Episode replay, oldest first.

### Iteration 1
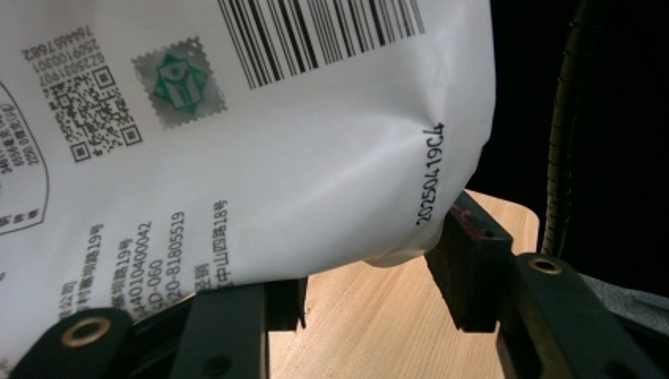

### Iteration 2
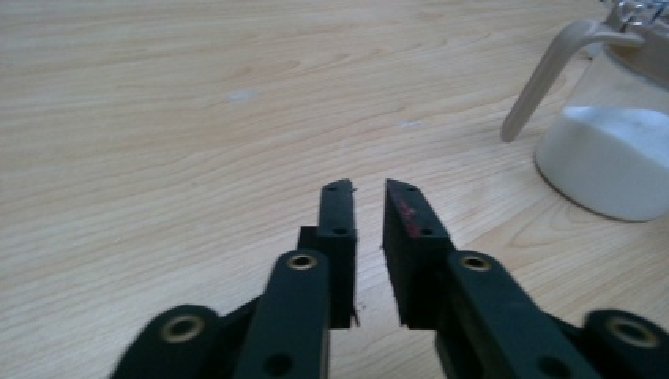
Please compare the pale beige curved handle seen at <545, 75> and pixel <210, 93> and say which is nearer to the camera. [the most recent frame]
the pale beige curved handle seen at <545, 75>
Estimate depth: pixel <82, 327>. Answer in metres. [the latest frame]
0.133 meters
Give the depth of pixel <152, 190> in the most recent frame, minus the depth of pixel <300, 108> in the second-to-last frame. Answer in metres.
0.120 meters
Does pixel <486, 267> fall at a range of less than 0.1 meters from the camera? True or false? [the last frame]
true
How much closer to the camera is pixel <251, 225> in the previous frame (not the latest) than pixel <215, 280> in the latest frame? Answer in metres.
0.088 meters
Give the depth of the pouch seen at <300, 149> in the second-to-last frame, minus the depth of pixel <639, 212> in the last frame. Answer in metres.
-0.126 meters
